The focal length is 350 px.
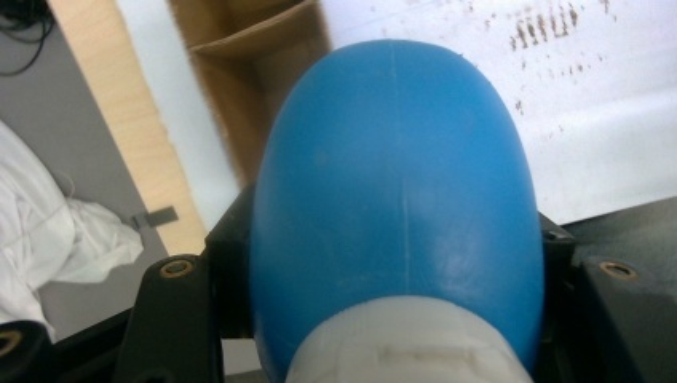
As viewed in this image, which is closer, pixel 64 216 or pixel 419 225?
pixel 419 225

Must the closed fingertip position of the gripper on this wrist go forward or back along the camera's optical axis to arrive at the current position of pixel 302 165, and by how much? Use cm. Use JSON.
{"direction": "back", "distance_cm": 4.1}

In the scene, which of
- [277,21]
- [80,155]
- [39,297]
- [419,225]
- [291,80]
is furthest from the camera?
[39,297]

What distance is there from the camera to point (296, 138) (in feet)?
0.248

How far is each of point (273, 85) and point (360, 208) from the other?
0.367 meters

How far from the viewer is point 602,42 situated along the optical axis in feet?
1.240

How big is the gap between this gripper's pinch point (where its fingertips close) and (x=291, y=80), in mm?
324

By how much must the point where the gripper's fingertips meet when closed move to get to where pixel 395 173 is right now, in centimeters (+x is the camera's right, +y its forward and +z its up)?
(0.1, -4.6, 1.1)

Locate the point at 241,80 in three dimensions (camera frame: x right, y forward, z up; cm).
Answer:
(-9.4, 33.4, 10.8)

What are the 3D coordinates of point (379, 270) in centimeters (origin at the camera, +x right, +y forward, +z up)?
(0.7, 6.4, -1.5)

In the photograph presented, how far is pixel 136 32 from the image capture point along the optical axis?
40.0 centimetres

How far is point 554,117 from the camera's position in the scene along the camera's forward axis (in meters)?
0.402

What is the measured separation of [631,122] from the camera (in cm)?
40.0

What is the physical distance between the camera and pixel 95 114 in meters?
1.110

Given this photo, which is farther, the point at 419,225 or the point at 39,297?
the point at 39,297

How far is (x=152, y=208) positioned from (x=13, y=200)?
1.027 meters

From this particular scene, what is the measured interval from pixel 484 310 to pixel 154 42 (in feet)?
1.509

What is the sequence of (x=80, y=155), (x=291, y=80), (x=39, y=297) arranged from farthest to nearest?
(x=39, y=297) > (x=80, y=155) > (x=291, y=80)

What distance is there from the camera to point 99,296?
1292 mm

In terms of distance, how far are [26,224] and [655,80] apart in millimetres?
1588

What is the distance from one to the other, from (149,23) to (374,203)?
44.5 centimetres

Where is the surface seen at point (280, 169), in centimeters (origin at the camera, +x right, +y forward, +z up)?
(-1.3, 7.5, 0.5)

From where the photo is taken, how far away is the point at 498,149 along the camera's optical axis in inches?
2.87

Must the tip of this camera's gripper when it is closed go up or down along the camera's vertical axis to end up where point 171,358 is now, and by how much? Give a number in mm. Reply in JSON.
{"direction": "down", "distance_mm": 19}

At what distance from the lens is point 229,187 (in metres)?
0.448

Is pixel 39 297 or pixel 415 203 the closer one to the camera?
pixel 415 203

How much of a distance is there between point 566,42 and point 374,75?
16.24 inches
